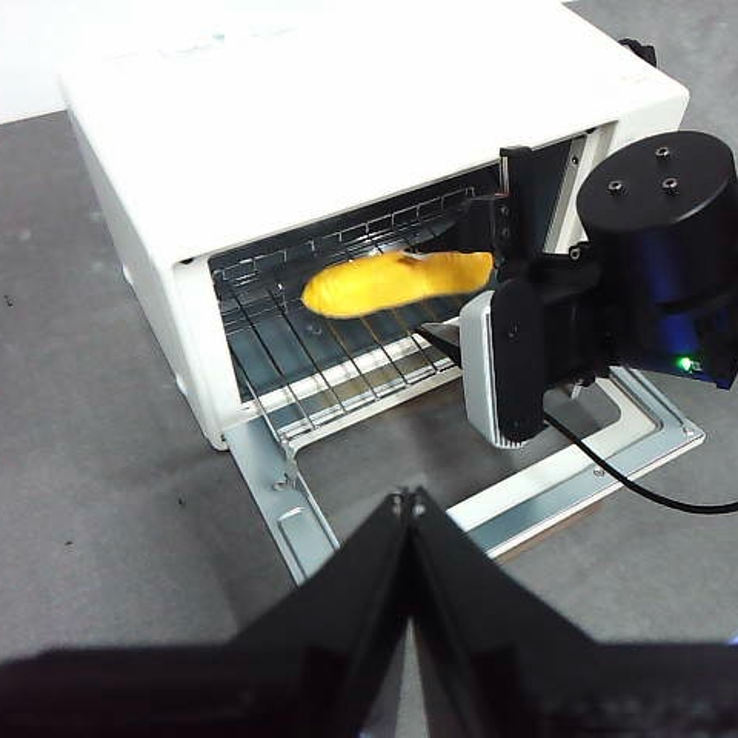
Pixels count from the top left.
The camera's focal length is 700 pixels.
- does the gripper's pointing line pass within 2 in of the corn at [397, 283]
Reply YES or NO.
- YES
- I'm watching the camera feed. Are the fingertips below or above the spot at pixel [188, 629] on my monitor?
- above
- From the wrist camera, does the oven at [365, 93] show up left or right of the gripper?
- left
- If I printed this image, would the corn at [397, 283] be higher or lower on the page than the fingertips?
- higher
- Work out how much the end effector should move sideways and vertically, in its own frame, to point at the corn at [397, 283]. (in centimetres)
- 0.8 cm left, 3.5 cm down
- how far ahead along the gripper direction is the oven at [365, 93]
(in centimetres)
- roughly 35.5 cm
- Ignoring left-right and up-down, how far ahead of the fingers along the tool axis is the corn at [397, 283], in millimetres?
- roughly 340 mm
